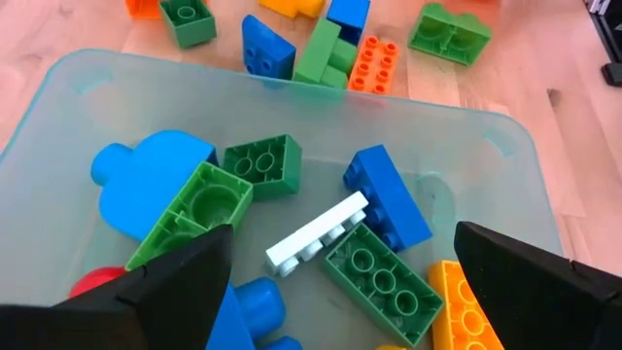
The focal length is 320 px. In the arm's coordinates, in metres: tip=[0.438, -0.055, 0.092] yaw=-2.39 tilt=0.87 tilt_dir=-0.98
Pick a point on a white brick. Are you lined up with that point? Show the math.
White brick: pixel (318, 233)
Going straight down, the gripper lands at: (303, 283)
Gap right in the image: about 0.004 m
Gap up in the image: about 0.020 m
Image right, in the arm's axes = (cos(yaw), sin(yaw)) = (cos(-2.39), sin(-2.39)) = (-0.731, -0.683)
Image up, in the arm's axes = (-sin(yaw), cos(yaw)) = (0.683, -0.731)
Move = gap right * image right + gap up * image up = 0.004 * (-0.731, -0.683) + 0.020 * (0.683, -0.731) = (0.011, -0.017) m
Target = tip + move = (0.438, -0.055) + (0.011, -0.017) = (0.449, -0.072) m
Length of the move = sqrt(0.011^2 + (-0.017)^2) = 0.02025 m
Lined up (within 0.02 m)? 0.02025 >= 0.02, so no
